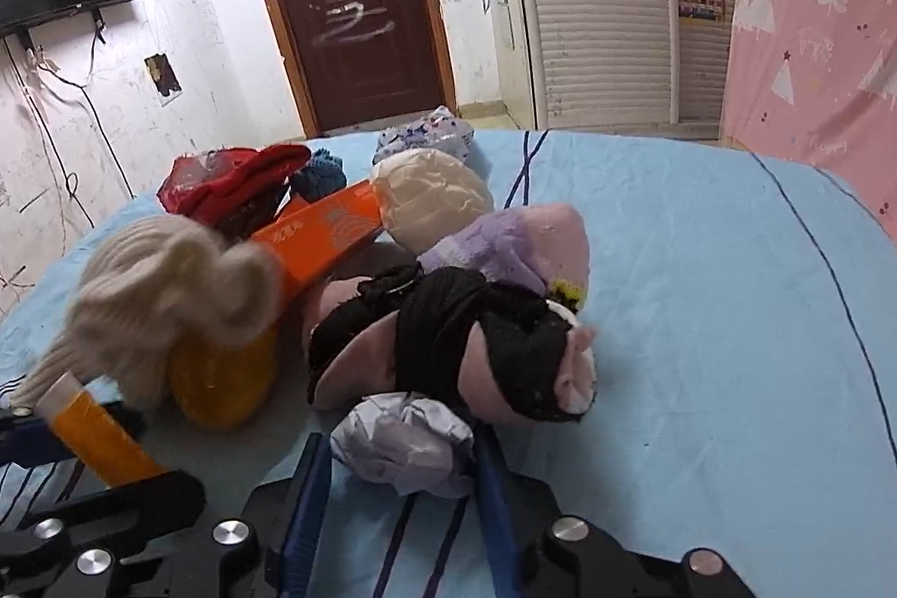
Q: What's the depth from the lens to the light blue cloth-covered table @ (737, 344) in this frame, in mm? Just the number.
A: 139
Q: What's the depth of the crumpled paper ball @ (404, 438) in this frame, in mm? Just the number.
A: 107
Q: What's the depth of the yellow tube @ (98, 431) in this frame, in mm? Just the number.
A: 105
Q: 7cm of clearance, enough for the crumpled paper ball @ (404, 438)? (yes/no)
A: yes
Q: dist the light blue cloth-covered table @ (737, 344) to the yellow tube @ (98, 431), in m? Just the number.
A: 0.211
